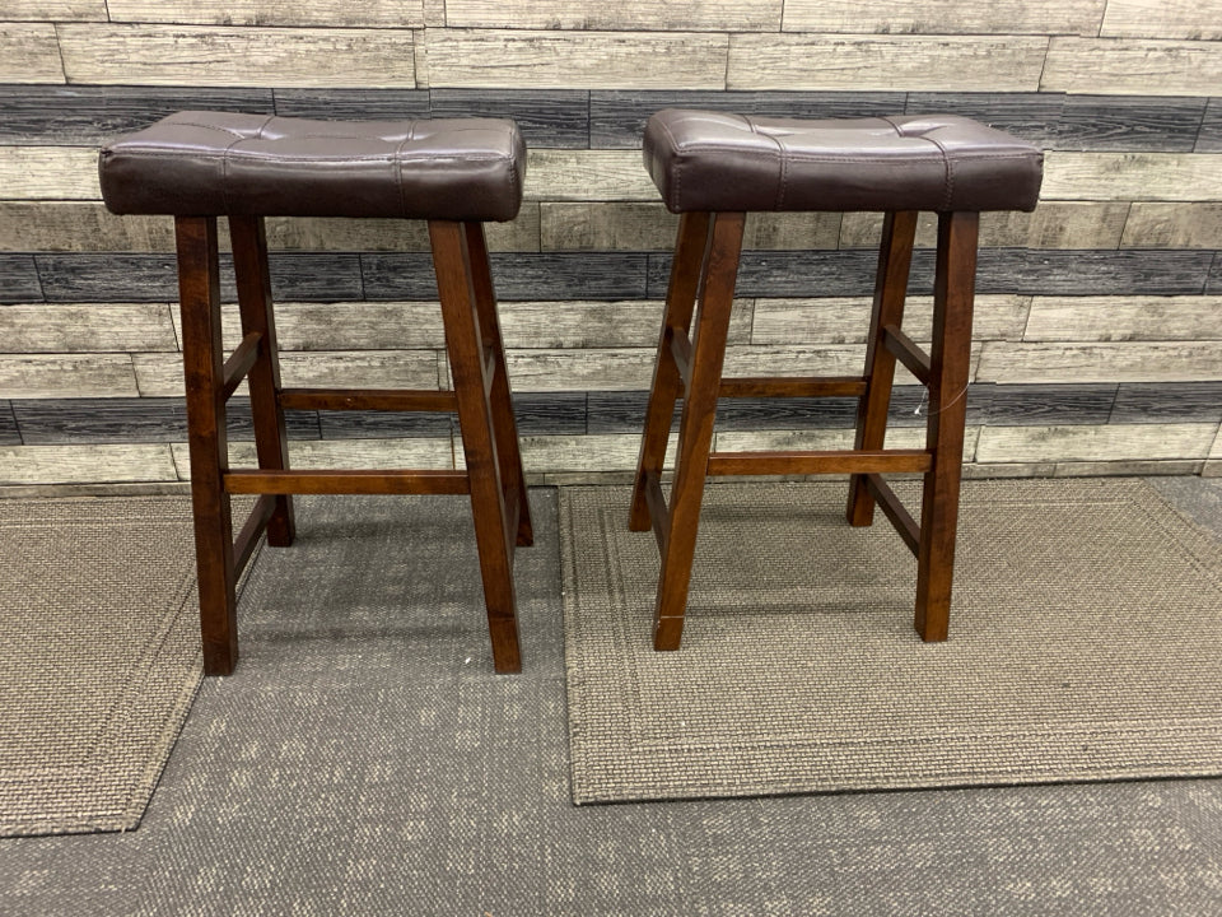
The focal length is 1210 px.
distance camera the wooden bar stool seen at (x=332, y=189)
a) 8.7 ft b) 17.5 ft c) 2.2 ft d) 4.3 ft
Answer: d) 4.3 ft
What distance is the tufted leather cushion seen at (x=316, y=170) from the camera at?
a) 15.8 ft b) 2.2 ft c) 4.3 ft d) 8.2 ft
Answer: c) 4.3 ft
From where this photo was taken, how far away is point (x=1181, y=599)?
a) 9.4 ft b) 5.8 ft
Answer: b) 5.8 ft
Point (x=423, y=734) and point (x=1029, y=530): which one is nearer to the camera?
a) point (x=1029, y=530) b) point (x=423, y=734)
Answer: b) point (x=423, y=734)
